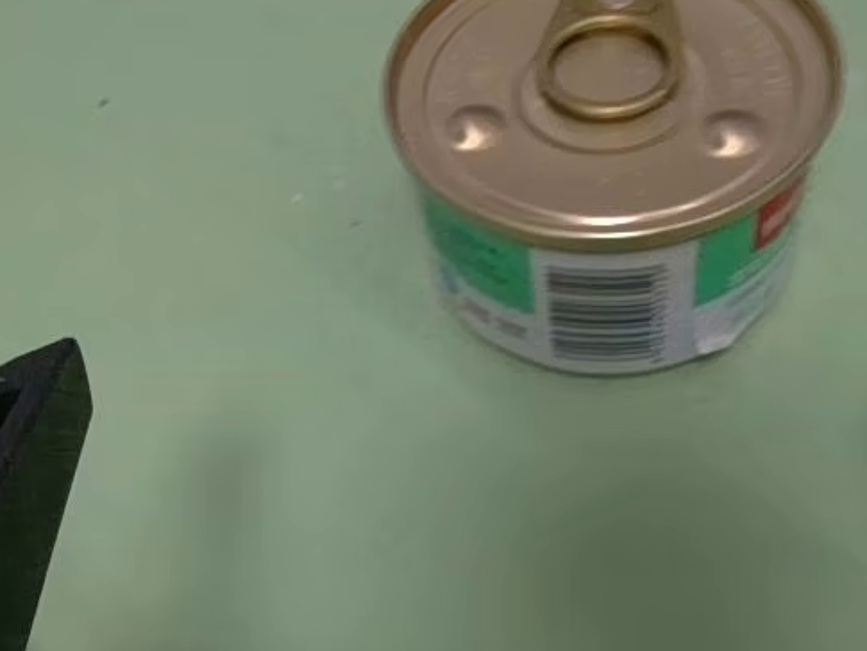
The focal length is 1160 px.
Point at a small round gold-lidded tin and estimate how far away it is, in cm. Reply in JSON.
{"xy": [614, 67], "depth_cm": 17.2}
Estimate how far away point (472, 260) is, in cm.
16.9
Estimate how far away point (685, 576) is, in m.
0.163
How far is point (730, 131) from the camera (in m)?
0.163
